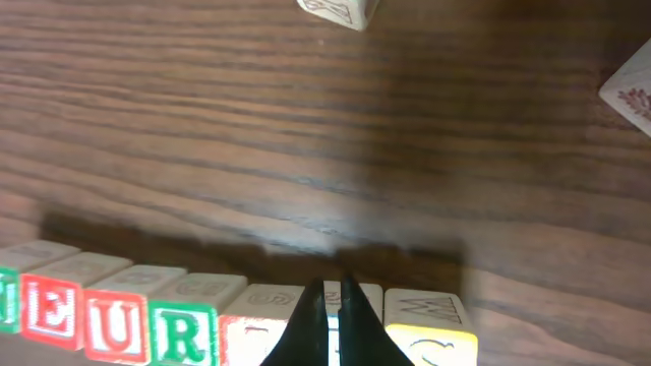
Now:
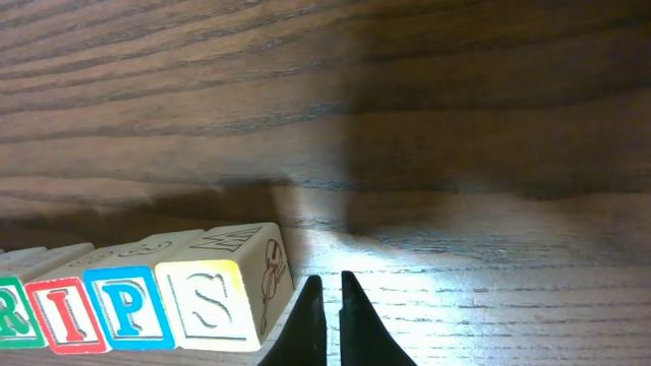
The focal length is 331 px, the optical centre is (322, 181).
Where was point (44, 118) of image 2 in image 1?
[239, 153]
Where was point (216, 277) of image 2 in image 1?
[448, 345]
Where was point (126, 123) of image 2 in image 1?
[331, 180]
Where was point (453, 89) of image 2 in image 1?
[647, 229]
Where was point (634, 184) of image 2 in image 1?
out of view
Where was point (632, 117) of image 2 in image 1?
out of view
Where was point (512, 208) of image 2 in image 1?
out of view
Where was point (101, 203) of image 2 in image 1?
[272, 243]
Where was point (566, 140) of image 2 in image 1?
out of view
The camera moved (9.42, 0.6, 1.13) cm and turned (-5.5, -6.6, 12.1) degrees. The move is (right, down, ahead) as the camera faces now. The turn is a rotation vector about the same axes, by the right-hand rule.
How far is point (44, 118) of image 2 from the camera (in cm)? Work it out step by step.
Same point in image 1: (239, 153)
Lens distortion: small
With the camera's turn undone = (239, 153) rotated by (5.5, 6.6, -12.1) degrees = (270, 136)
Disparity in x = 270 − 44 = 226 px
Pixels from centre = 270 − 322 = -52 px
Depth = (focal length × move right − pixels from centre × move ahead) / disparity = (331 × 9.42 − (-52) × 1.13) / 226 = (3118.02 − (-58.76)) / 226 = 3176.78 / 226 = 14.1 cm
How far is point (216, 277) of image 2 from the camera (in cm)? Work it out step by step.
Same point in image 1: (448, 345)
Lens distortion: small
With the camera's turn undone = (448, 345) rotated by (5.5, 6.6, -12.1) degrees = (517, 281)
Disparity in x = 517 − 216 = 301 px
Pixels from centre = 517 − 322 = 195 px
Depth = (focal length × move right − pixels from centre × move ahead) / disparity = (331 × 9.42 − 195 × 1.13) / 301 = (3118.02 − 220.35) / 301 = 2897.67 / 301 = 9.6 cm
